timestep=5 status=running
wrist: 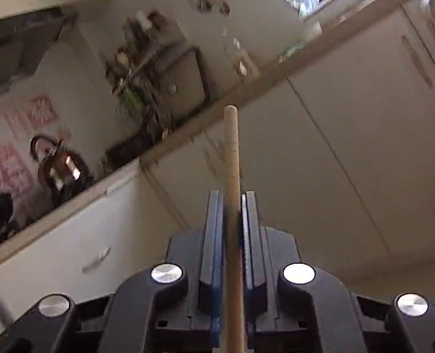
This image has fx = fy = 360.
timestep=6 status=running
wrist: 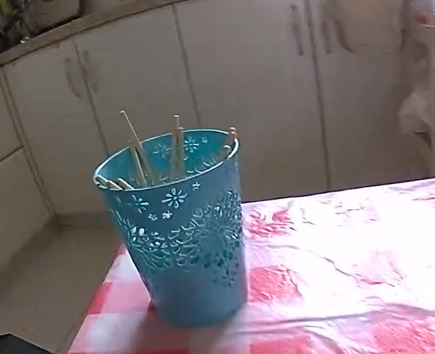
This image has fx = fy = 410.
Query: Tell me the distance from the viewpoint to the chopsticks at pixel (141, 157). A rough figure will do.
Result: 41 cm
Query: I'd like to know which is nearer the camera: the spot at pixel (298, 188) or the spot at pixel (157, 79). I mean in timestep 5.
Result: The spot at pixel (298, 188)
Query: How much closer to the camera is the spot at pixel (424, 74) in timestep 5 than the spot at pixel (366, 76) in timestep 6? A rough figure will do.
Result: 29 cm
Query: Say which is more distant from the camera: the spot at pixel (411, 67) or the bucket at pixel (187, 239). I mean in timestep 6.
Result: The spot at pixel (411, 67)
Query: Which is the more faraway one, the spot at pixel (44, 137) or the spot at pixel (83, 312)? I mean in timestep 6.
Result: The spot at pixel (44, 137)
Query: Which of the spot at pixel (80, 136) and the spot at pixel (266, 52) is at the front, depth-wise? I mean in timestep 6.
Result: The spot at pixel (266, 52)
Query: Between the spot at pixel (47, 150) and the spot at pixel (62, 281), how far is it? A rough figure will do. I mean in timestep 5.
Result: 69 cm
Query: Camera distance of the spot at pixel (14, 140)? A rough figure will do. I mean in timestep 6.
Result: 147 cm
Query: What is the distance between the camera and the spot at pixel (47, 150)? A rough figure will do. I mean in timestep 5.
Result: 155 cm
